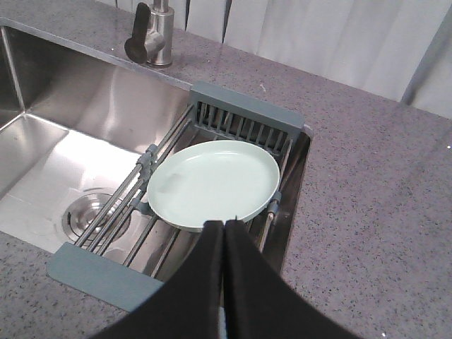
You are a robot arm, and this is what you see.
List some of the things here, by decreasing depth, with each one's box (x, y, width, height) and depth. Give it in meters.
stainless steel sink: [0, 27, 310, 253], 0.702 m
gray dish rack: [75, 82, 229, 196], 0.589 m
metal faucet: [124, 0, 50, 66], 0.539 m
white oval plate: [147, 141, 133, 91], 0.500 m

